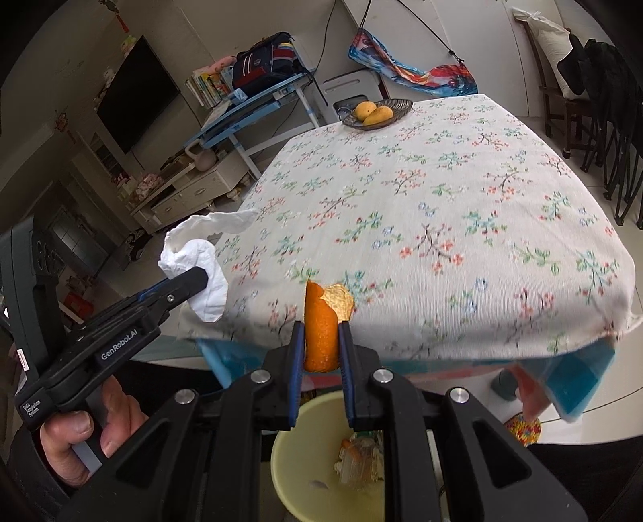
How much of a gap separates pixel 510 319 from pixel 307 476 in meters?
0.389

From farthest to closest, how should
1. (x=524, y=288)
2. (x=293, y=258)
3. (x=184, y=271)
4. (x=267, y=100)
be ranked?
(x=267, y=100)
(x=293, y=258)
(x=184, y=271)
(x=524, y=288)

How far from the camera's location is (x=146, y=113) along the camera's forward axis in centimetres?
142.7

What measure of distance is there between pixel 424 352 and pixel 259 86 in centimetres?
124.3

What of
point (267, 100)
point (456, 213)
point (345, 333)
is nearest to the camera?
point (345, 333)

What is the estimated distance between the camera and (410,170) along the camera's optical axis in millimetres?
272

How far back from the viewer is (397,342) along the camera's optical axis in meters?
0.171

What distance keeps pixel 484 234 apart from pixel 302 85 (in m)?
1.322

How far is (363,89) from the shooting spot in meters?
1.008

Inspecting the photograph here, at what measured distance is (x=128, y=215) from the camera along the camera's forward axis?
2.683 m

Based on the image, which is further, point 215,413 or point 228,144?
point 228,144

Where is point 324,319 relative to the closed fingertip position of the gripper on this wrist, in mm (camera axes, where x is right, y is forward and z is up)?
(0, -19, 14)

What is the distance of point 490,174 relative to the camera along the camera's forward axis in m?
0.204

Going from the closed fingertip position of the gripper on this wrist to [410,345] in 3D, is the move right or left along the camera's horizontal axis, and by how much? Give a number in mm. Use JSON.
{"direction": "right", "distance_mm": 65}

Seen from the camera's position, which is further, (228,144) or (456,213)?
(228,144)

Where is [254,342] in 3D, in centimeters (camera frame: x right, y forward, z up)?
(-7.1, 24.6, -7.7)

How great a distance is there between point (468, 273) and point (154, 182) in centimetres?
255.2

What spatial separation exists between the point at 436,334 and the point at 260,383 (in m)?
0.129

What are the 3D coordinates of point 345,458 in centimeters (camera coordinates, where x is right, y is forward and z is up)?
(4.9, 39.0, -38.2)

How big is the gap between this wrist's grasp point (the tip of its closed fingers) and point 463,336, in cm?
10.0

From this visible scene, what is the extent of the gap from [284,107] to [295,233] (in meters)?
1.472

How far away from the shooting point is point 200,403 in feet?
0.203

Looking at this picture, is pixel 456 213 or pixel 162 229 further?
pixel 162 229

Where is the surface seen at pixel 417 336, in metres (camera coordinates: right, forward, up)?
(0.068, 0.161, -0.047)

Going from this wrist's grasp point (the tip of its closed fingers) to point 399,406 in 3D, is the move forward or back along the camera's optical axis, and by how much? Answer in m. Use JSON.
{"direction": "back", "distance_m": 0.070}

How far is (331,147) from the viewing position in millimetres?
417

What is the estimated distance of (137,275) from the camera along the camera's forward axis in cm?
194.7
